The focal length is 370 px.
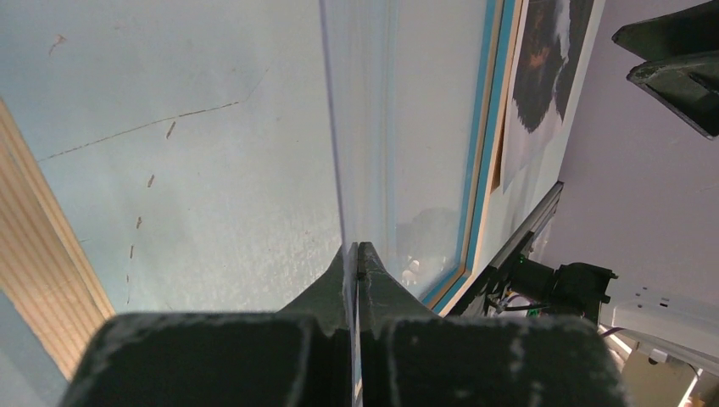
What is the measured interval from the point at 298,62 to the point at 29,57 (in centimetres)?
9.3

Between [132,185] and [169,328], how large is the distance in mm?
111

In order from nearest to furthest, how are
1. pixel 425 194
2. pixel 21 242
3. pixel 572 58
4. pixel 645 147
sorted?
pixel 21 242, pixel 425 194, pixel 572 58, pixel 645 147

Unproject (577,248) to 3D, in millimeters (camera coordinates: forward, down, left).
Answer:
(866, 105, -515)

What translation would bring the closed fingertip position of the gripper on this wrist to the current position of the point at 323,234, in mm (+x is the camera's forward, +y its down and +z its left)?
(65, -1, 21)

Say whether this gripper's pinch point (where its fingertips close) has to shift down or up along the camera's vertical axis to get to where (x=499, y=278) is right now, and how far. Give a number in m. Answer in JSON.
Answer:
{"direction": "down", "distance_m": 0.100}

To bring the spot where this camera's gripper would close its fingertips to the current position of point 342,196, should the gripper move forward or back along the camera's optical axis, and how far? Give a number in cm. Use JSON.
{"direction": "forward", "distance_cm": 6.5}

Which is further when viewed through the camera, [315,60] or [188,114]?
[315,60]

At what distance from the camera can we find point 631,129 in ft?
2.315

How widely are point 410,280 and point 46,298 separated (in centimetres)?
25.5

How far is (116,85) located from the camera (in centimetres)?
11.2

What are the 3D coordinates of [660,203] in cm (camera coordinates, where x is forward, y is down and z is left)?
(72.4, 0.0, -59.7)

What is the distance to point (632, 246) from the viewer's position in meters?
0.787

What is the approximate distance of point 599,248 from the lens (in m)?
0.835

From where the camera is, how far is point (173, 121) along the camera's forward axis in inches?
5.06

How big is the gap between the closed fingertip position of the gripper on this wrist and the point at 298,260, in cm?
6.6

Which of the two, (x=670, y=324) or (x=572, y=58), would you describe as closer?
(x=670, y=324)

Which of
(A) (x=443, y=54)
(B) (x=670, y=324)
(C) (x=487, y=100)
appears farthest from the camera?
(B) (x=670, y=324)

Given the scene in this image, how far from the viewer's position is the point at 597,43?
2.243ft

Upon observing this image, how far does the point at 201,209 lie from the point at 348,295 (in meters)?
0.087

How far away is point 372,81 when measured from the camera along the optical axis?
204mm

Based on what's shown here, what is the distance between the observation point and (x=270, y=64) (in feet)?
0.496

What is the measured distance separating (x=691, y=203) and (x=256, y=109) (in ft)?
2.838

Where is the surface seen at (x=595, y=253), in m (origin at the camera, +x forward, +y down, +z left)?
(0.844, 0.114, -0.544)

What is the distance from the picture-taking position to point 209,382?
0.099ft

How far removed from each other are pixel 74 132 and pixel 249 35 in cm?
6.9

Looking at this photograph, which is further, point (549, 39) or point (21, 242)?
point (549, 39)
